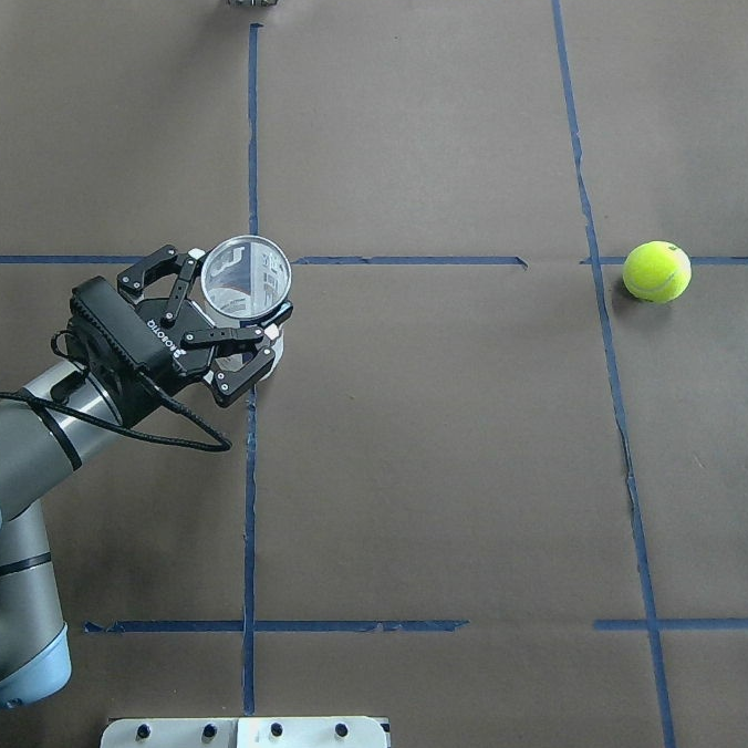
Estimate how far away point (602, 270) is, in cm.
89.5
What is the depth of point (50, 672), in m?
0.62
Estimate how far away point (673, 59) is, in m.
1.00
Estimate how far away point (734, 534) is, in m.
0.79
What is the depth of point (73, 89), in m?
0.98
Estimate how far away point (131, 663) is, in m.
0.74
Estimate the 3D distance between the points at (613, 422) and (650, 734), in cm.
30.2
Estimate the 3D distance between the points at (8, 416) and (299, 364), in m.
0.37
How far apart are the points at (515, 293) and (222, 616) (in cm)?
48.0
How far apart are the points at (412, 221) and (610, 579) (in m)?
0.44
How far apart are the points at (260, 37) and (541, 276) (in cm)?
47.6
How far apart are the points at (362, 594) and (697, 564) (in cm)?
34.3
